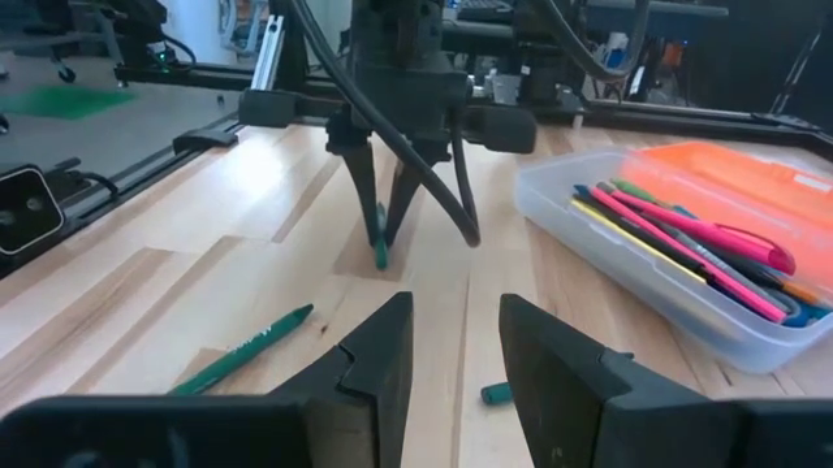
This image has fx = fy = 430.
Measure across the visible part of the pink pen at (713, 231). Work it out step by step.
True size ≈ 14.1 cm
Endpoints: (607, 190), (794, 262)
Size in the image = sqrt((794 - 607)^2 + (262 - 190)^2) = 200 px
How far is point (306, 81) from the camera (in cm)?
62.9
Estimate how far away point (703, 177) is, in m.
0.441
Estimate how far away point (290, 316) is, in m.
0.232
